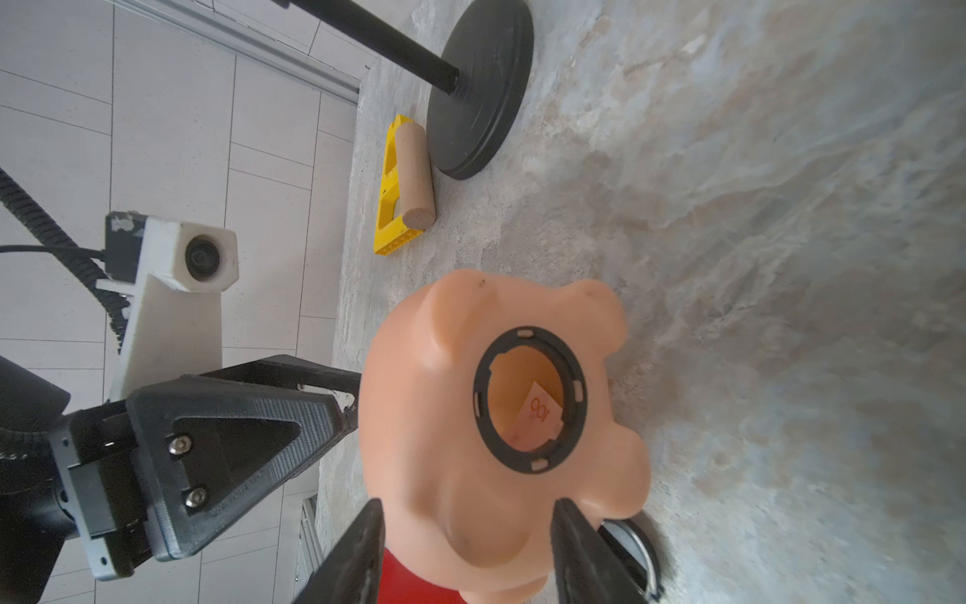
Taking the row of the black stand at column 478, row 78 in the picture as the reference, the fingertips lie below it.
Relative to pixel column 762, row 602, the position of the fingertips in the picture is higher.
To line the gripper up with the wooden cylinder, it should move 4.6 cm left and 4.1 cm up.
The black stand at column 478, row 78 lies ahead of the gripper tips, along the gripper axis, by 22.2 cm.
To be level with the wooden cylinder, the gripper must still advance 24.4 cm.
